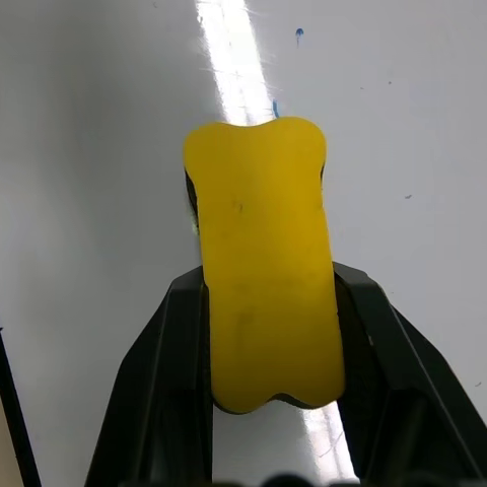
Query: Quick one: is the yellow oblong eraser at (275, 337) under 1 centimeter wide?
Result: no
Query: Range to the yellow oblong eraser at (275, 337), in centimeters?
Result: around 7.8 centimeters
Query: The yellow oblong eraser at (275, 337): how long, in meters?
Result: around 0.058 meters
